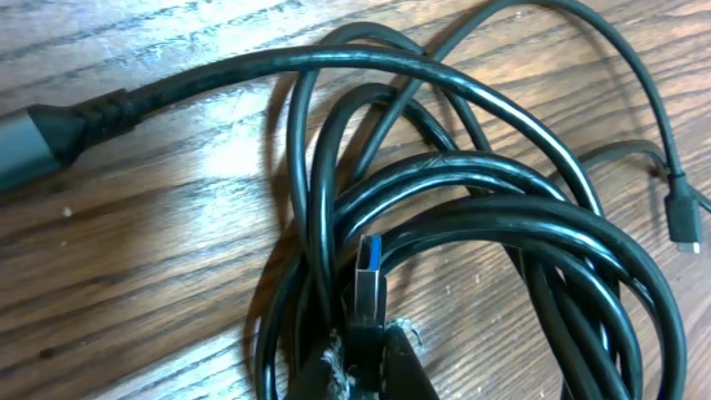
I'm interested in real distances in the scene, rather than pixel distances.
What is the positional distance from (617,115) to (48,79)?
187mm

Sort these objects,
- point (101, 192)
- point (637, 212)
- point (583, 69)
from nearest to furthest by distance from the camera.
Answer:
point (101, 192) < point (583, 69) < point (637, 212)

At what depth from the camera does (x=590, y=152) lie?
16.0 centimetres

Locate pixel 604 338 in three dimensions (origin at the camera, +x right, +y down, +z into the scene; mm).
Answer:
(60, 34, 99)

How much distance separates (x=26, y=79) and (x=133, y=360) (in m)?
0.06

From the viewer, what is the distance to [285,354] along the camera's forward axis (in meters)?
0.11

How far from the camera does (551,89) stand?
145mm

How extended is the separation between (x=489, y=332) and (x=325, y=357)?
0.09 meters

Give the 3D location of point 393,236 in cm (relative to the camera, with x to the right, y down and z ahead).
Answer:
(0.9, 0.9, 10.2)

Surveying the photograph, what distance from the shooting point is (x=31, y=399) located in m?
0.09

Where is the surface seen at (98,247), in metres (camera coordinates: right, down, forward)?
(-0.052, 0.010, 0.088)

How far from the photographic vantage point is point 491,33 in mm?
129

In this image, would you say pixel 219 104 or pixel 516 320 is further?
pixel 516 320

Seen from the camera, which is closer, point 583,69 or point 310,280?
point 310,280

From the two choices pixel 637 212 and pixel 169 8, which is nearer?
pixel 169 8

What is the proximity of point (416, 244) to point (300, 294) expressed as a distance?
0.101 feet

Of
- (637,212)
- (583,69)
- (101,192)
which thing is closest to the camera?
(101,192)

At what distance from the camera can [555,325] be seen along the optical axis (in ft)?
0.32

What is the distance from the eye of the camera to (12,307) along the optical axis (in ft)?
0.27

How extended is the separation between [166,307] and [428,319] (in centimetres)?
7.7

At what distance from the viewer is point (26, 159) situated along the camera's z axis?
0.07 m

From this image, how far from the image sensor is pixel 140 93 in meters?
0.09
